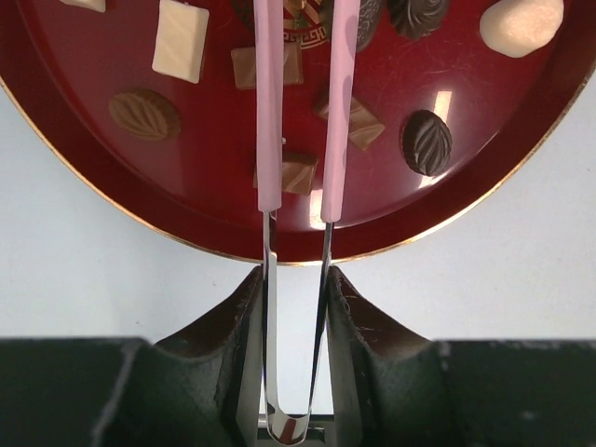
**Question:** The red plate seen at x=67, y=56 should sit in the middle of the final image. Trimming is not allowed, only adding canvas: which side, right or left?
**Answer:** Left

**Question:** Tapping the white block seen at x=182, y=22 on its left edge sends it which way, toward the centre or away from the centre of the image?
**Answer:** Toward the centre

